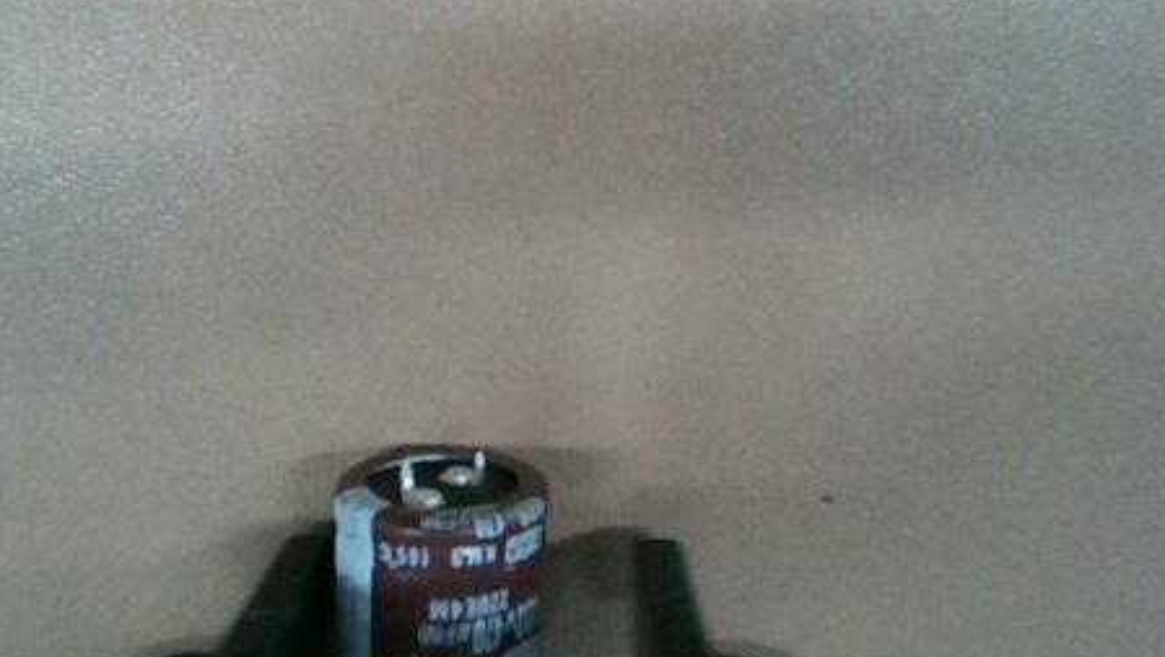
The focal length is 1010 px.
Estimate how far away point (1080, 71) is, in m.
0.151
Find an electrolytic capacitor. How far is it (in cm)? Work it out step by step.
Pixel: (439, 520)
Endpoints: (338, 644), (538, 644)
Span in pixels = 538 - 338 = 200 px
Physical span ≈ 2.7 cm
Depth = focal length · physical span / span in pixels = 1010 · 2.7 / 200 = 13.6 cm
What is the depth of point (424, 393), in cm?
15.5
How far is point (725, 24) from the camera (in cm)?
14.8
